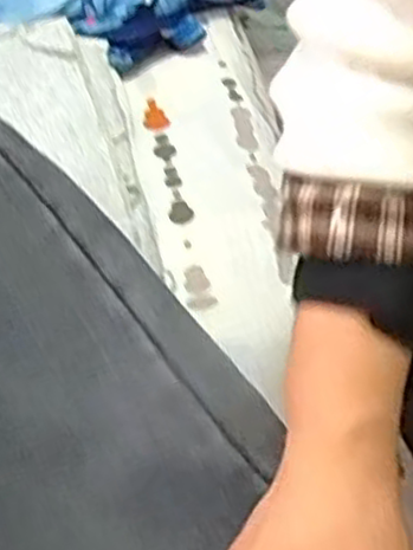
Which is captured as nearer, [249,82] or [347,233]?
[347,233]

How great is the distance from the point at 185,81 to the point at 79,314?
27.2 centimetres

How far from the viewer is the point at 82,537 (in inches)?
16.11

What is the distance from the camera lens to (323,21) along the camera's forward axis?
1.014 feet

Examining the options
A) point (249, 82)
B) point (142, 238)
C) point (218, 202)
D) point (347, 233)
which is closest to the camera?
point (347, 233)

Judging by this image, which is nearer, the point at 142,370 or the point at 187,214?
the point at 142,370

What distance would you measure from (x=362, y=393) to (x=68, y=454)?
180 mm

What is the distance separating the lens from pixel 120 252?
17.70 inches

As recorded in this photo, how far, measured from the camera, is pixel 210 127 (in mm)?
602

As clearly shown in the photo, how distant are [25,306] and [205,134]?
0.224 m

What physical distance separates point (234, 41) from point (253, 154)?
152 millimetres

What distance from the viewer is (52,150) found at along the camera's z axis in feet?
1.673

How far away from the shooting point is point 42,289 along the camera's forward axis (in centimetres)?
43.4

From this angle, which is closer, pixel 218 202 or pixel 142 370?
pixel 142 370

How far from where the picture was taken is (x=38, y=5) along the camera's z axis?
1.980 ft

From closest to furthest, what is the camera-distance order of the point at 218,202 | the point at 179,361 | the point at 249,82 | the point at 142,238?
the point at 179,361 < the point at 142,238 < the point at 218,202 < the point at 249,82

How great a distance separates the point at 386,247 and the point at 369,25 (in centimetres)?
7.9

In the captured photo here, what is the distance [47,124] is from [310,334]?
0.916 feet

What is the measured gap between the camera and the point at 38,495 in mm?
408

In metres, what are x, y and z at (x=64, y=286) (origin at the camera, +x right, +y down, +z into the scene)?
(-0.076, 0.006, 0.435)

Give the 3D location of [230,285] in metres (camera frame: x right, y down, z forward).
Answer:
(0.014, 0.006, 0.526)

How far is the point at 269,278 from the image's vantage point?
0.540 m

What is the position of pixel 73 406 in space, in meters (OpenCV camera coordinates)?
(-0.068, 0.067, 0.424)
